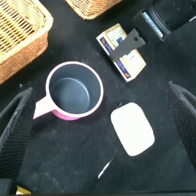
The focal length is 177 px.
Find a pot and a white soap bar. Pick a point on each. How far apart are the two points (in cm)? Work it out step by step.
Pot: pixel (75, 91), depth ≈ 31.1 cm
White soap bar: pixel (133, 129), depth ≈ 30.6 cm
Offset in the image plane ≈ 12.0 cm
Depth offset = 31.1 - 30.6 = 0.5 cm
Straight-line distance = sqrt(offset in the image plane^2 + depth offset^2) = sqrt(12.0^2 + 0.5^2) = 12.0 cm
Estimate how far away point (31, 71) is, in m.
0.303
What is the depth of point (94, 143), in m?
0.299
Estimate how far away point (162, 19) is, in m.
0.234
